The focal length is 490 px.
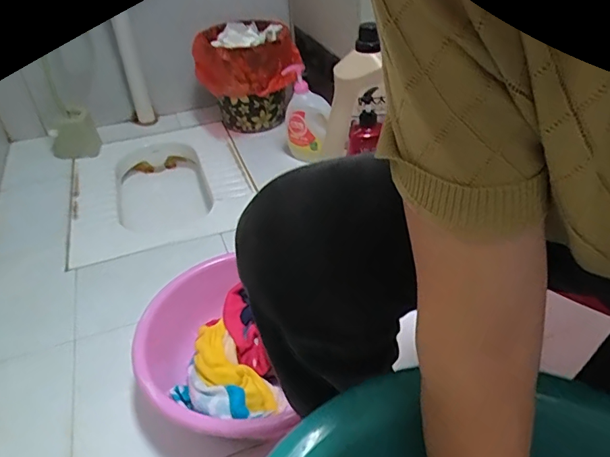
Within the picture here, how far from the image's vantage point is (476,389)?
0.269 meters

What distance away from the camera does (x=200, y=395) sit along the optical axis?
65.7 cm

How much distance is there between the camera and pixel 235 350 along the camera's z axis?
2.339 ft

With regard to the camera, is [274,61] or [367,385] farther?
[274,61]

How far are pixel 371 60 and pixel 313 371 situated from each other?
781 mm

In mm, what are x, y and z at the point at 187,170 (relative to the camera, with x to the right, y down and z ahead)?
(-347, -173, 1439)

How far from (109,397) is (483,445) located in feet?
2.124

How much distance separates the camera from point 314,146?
4.025 ft

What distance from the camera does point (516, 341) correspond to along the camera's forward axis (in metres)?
0.269

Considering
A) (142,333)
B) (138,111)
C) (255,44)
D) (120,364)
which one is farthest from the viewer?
(138,111)

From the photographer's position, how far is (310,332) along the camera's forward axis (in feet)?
1.199

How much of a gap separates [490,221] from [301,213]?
0.511ft

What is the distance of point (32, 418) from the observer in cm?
82.0

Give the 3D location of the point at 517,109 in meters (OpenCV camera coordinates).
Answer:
(0.088, -0.050, 0.202)

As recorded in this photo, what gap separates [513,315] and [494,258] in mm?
39

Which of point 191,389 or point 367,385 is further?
point 191,389

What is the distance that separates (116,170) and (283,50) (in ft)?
1.806

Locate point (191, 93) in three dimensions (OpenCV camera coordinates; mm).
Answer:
(-361, -432, 1550)

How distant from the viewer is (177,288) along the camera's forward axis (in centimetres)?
77.0

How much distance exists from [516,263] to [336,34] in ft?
4.127

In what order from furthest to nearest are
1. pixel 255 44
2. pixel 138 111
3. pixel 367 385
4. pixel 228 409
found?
pixel 138 111 → pixel 255 44 → pixel 228 409 → pixel 367 385

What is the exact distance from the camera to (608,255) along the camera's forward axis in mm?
251

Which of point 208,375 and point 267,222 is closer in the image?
point 267,222
